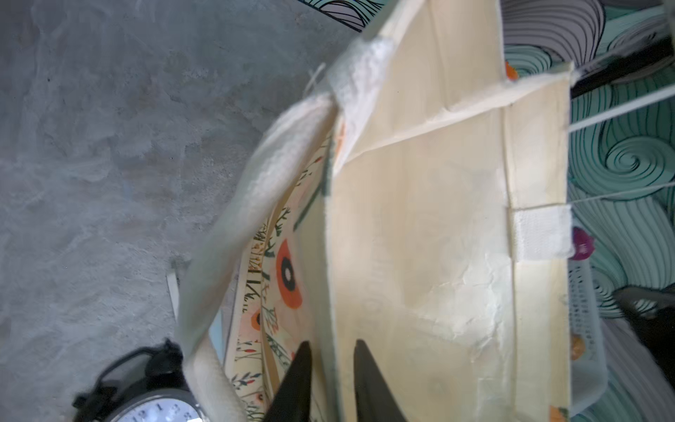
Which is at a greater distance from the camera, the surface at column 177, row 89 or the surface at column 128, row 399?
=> surface at column 177, row 89
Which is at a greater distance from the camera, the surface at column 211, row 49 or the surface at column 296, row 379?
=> surface at column 211, row 49
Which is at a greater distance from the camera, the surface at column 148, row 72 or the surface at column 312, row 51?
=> surface at column 312, row 51
